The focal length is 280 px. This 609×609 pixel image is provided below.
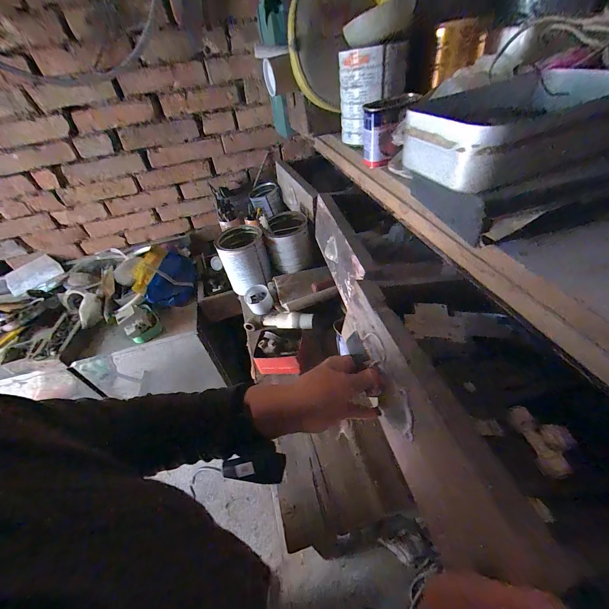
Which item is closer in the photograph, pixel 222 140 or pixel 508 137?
pixel 508 137

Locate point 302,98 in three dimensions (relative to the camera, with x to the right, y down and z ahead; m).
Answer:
(-0.005, -0.474, 0.643)

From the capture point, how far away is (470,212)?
0.299 meters

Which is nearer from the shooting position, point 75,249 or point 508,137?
point 508,137

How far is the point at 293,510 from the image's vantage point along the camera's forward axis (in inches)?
17.33

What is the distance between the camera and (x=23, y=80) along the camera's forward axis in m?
0.700

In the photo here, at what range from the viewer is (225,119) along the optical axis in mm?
860

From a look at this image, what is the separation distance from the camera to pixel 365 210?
601 millimetres

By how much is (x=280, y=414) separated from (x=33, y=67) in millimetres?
1047

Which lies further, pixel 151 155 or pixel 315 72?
pixel 151 155

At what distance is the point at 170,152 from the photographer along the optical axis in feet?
2.929

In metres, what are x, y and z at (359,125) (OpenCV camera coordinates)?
(0.107, -0.347, 0.544)

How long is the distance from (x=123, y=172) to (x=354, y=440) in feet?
3.341

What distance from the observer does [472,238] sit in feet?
1.032

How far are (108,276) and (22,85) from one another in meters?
0.555

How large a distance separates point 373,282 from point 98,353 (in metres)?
0.830

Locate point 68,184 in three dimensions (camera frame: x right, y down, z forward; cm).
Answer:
(-74.0, -37.5, 87.8)

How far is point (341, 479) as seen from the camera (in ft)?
1.512

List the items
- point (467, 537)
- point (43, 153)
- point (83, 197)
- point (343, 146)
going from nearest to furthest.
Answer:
point (467, 537), point (343, 146), point (43, 153), point (83, 197)

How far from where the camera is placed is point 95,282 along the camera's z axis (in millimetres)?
1001

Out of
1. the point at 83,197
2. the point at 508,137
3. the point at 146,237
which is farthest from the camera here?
the point at 146,237

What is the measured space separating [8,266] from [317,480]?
1230 millimetres

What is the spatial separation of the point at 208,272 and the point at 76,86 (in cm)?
58.8
